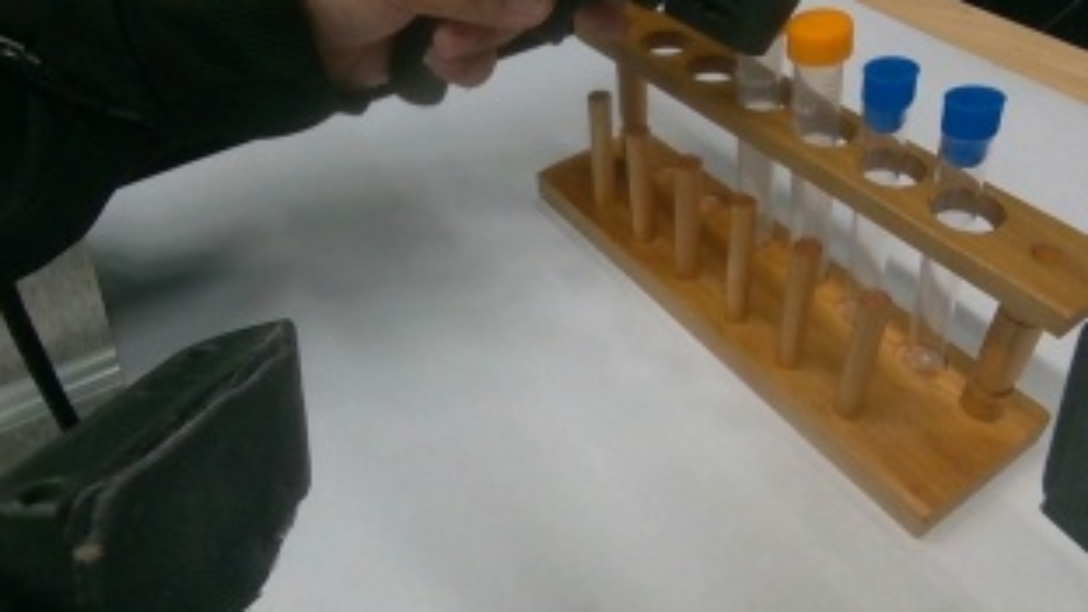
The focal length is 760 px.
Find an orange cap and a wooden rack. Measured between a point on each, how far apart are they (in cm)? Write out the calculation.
Orange cap: pixel (823, 29), depth ≈ 24.3 cm
Wooden rack: pixel (921, 435), depth ≈ 26.2 cm
Gap in the image plane ≈ 13.9 cm
Depth gap = 26.2 - 24.3 = 1.9 cm
Distance = √(gap in the image plane² + depth gap²) = √(13.9² + 1.9²) = 14.0 cm
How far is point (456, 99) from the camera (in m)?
0.473
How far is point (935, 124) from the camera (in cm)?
42.2
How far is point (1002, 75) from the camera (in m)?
0.454
